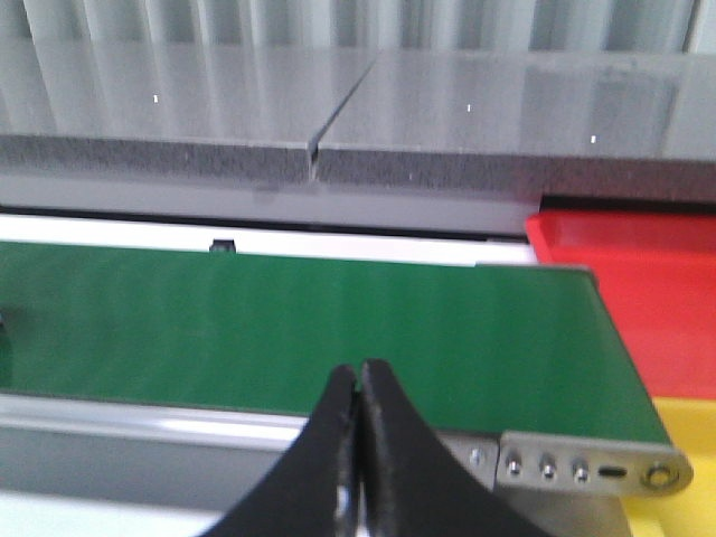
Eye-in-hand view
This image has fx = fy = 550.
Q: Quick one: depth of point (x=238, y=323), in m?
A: Around 0.320 meters
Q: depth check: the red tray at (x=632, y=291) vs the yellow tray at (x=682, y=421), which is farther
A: The red tray
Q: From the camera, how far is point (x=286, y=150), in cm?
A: Around 52.6 centimeters
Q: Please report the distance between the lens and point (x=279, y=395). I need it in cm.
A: Around 26.9 centimeters
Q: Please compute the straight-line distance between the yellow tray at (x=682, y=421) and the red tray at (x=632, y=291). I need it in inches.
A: Around 7.0 inches
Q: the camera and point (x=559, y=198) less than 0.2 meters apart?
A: No
